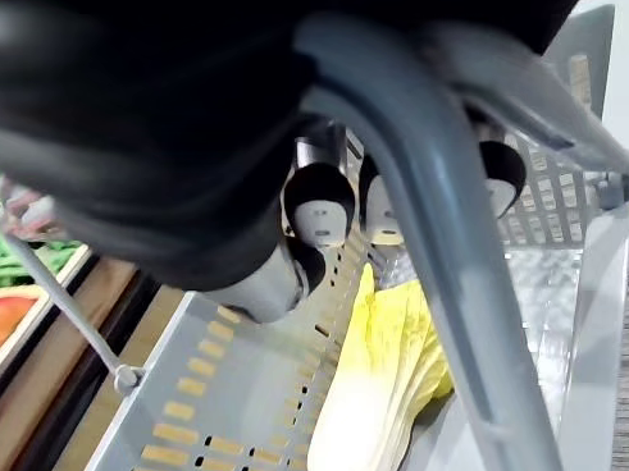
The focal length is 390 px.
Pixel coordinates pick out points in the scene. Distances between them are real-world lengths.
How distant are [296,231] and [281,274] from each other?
20 mm

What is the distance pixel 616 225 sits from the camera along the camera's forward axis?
15.6 cm

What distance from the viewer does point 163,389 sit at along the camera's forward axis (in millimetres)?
234

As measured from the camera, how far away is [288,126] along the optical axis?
0.062 metres

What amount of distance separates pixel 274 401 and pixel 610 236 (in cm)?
23.9

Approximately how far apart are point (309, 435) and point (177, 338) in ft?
0.468

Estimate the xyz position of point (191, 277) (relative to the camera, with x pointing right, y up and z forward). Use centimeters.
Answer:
(-2.5, -0.8, 7.8)

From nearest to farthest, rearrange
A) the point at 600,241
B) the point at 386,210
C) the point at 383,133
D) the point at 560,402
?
1. the point at 383,133
2. the point at 386,210
3. the point at 600,241
4. the point at 560,402

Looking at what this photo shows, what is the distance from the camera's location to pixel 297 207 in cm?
10.6

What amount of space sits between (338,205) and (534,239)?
27.8 cm

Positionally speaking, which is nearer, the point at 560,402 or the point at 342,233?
the point at 342,233

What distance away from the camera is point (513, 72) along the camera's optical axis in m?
0.064

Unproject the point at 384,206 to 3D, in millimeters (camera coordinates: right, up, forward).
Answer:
(18, 7, 97)

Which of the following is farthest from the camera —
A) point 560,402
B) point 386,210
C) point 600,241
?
point 560,402

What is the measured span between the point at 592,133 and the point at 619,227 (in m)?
0.087

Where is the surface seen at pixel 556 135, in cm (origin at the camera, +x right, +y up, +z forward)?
(5.1, 2.1, 8.3)

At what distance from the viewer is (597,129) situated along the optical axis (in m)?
0.094

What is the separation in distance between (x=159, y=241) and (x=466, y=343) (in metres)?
0.054

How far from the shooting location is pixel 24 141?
0.052 m

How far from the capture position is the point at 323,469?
0.869 ft

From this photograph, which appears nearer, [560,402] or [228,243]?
[228,243]

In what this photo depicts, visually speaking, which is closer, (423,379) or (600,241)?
(600,241)

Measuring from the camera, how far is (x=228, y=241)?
0.072 meters
